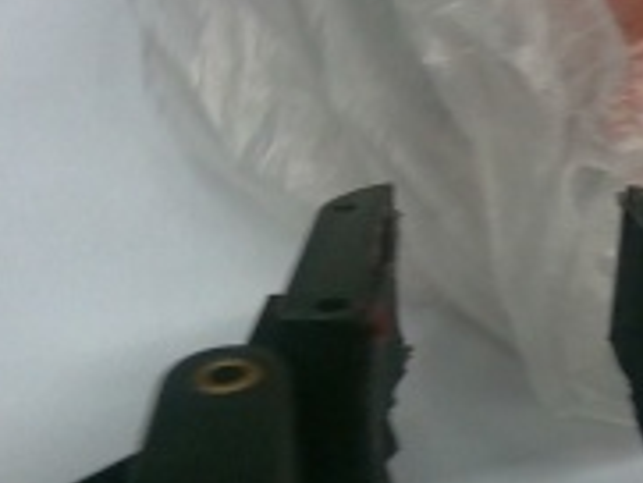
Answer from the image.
Prompt: Do you have the bag in sight?
Response: yes

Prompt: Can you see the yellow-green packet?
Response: no

